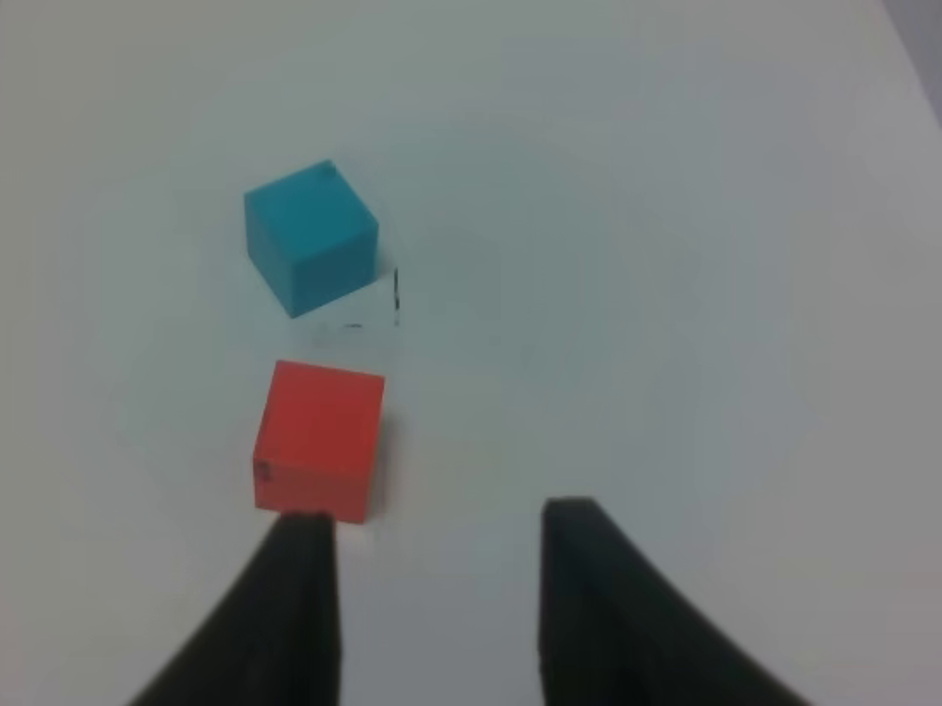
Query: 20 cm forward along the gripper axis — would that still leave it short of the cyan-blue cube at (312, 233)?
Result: yes
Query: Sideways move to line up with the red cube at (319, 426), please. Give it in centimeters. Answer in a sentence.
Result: The TCP must translate sideways to align with the red cube at (319, 426), by 2.2 cm left.
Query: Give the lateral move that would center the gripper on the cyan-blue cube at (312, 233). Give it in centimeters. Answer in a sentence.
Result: Compared with the fingertips, the cyan-blue cube at (312, 233) sits off to the side by 2.6 cm left.
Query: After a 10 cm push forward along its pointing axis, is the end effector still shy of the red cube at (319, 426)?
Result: yes
